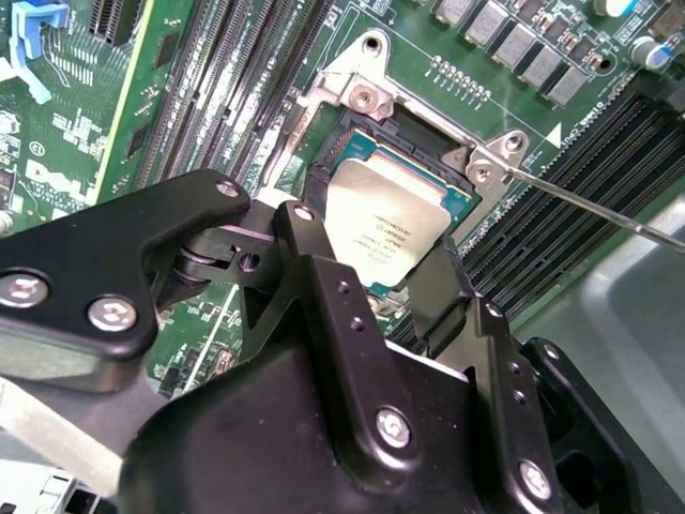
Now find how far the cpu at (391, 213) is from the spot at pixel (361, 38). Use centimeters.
I get 5.4 cm.
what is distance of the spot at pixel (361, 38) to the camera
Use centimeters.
Estimated at 12.1 cm.
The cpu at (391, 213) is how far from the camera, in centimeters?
I'd say 14.3 cm.
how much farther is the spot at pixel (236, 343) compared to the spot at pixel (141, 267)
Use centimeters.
My estimate is 12.9 cm.
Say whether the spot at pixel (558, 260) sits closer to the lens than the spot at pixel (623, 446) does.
no
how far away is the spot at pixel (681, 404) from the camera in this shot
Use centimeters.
It's about 12.4 cm away.
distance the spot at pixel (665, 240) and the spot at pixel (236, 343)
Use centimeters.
Around 17.0 cm.
